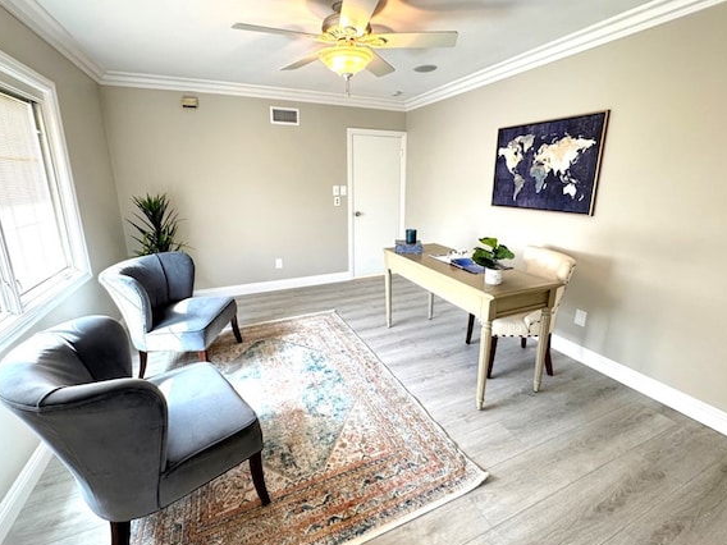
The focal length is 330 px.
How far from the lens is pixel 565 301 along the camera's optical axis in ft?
8.92

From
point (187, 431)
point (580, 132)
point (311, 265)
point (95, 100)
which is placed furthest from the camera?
point (311, 265)

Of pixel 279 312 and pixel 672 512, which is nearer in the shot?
pixel 672 512

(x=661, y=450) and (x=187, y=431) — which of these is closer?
(x=187, y=431)

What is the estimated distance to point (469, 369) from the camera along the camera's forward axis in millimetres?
2516

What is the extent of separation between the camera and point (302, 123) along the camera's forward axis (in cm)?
394

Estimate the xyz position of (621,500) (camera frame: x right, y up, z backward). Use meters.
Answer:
(1.16, -1.02, -1.50)

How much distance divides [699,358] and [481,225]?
1.95m

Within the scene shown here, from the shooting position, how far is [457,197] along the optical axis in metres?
3.75

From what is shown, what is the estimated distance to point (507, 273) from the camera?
2241mm

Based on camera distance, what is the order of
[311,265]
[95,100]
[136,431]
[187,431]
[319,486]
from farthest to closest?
[311,265], [95,100], [319,486], [187,431], [136,431]

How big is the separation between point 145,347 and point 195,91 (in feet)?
8.83

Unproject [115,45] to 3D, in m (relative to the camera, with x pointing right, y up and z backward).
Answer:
(-1.89, 1.74, -2.48)

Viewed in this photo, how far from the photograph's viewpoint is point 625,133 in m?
2.18

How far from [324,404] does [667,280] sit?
2302 millimetres

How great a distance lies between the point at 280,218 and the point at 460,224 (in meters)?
2.18

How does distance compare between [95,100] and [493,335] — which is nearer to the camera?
[493,335]

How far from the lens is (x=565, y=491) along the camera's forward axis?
61.1 inches

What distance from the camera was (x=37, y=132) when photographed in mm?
2217

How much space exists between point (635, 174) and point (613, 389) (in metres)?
1.46

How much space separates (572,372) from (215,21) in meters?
3.51

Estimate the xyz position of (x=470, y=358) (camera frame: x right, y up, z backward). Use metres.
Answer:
(0.85, -0.69, -2.65)

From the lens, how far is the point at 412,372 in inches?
97.8
